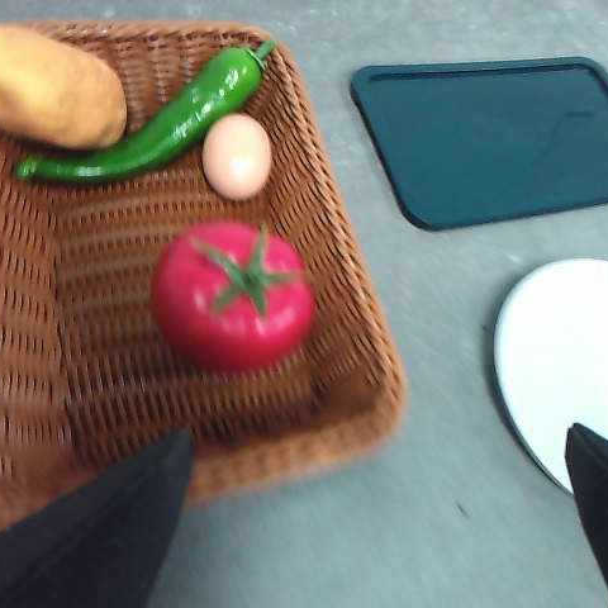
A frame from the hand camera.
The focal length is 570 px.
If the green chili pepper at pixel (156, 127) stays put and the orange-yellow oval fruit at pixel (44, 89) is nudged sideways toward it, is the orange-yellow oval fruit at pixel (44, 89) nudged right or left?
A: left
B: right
B

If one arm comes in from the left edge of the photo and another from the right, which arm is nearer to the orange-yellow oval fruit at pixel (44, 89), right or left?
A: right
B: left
B

